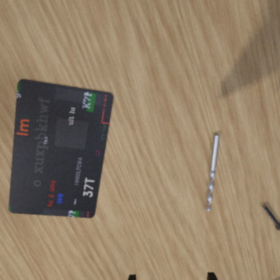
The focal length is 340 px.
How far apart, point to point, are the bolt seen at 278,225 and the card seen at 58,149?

0.170 metres

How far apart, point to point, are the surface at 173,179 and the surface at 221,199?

0.040 metres

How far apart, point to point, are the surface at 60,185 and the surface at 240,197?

0.126 metres

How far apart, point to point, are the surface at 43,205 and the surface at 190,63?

0.129 metres

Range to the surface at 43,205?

0.223 metres

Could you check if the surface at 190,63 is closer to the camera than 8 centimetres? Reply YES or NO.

NO

